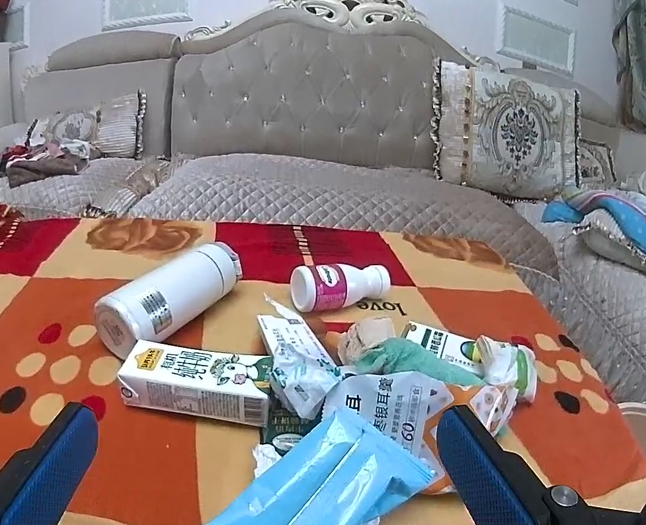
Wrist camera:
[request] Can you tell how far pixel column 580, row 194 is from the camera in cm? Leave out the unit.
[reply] 125
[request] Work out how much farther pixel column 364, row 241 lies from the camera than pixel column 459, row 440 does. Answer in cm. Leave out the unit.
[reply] 54
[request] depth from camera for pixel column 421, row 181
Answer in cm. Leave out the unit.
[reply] 148
